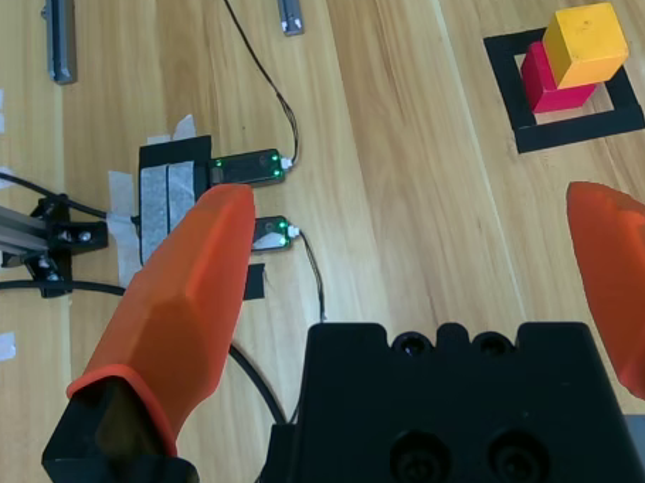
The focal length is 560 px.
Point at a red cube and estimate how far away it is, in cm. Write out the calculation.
Pixel: (546, 99)
Opposite edges: (521, 64), (576, 107)
Apparent size = √((576 - 521)² + (107 - 64)²) = 70 px
Actual size ≈ 5.3 cm
Distance from the camera = focal length × actual size / apparent size = 560 × 5.3 / 70 = 42.4 cm
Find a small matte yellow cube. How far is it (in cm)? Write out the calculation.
Pixel: (586, 46)
Opposite edges: (547, 52), (624, 37)
Apparent size = √((624 - 547)² + (52 - 37)²) = 78 px
Actual size ≈ 4.9 cm
Distance from the camera = focal length × actual size / apparent size = 560 × 4.9 / 78 = 35.2 cm
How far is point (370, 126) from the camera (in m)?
0.431
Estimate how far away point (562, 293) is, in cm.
39.0
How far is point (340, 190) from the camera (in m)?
0.416
